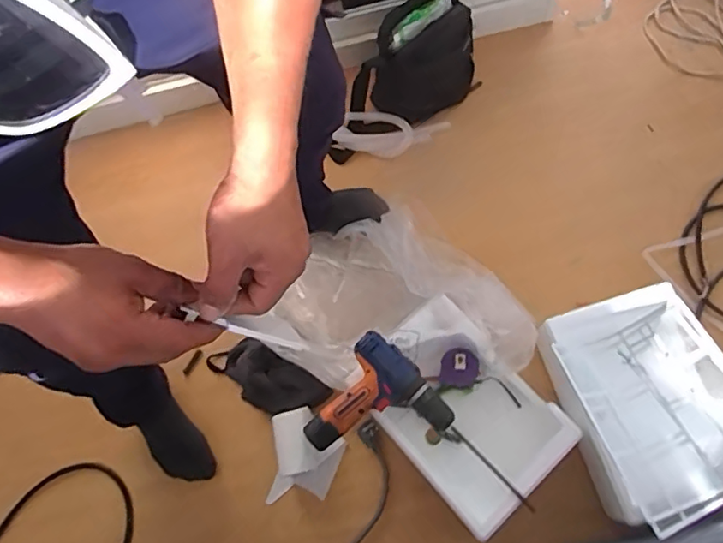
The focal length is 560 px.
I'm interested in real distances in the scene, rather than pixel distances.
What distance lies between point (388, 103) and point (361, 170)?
0.170m

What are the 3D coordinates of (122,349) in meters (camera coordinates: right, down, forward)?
(-0.162, 0.052, 0.397)

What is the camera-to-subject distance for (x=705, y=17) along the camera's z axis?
1.230m

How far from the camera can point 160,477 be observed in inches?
43.26

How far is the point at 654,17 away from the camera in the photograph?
125.2 centimetres

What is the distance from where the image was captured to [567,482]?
3.197 feet

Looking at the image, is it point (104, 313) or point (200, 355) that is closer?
point (104, 313)

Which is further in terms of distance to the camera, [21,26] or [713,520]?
[713,520]

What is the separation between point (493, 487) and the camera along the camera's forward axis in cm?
87.9

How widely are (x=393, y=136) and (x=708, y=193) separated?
66.8 cm

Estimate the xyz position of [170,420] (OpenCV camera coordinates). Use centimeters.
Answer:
(-33.3, 26.1, 102.7)

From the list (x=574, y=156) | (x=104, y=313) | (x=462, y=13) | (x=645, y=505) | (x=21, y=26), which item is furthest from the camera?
(x=574, y=156)

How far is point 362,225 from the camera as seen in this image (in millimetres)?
1112

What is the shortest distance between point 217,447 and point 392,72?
82.2 centimetres

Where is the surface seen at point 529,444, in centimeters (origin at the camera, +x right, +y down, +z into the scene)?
(29.3, 29.8, 96.6)

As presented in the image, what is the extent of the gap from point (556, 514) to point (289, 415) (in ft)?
1.604

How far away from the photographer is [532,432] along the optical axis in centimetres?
97.2

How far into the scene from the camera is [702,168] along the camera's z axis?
3.709 ft

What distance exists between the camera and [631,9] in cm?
127.5

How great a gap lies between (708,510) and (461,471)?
363 millimetres

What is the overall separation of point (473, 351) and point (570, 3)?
90.7 cm

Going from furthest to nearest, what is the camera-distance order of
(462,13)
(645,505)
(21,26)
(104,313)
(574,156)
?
(574,156) > (462,13) > (645,505) > (104,313) > (21,26)

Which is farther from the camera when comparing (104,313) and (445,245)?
(445,245)
